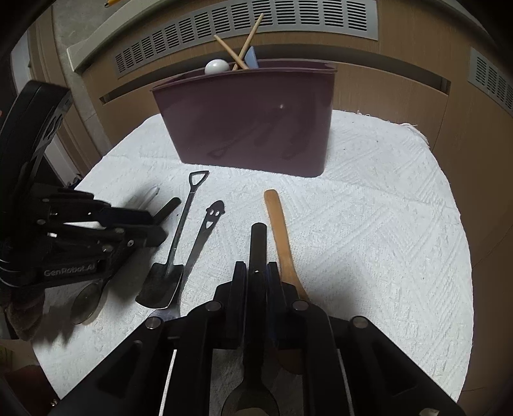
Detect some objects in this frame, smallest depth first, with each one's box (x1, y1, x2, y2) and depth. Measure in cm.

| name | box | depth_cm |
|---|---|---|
| metal shovel spoon | [135, 171, 209, 309] | 12.1 |
| wooden stick | [264, 189, 309, 300] | 12.4 |
| metal shovel spoon | [221, 223, 279, 416] | 12.7 |
| white round object | [205, 59, 230, 75] | 13.0 |
| purple plastic bin | [152, 60, 336, 177] | 14.9 |
| light blue plastic object | [244, 46, 259, 69] | 16.6 |

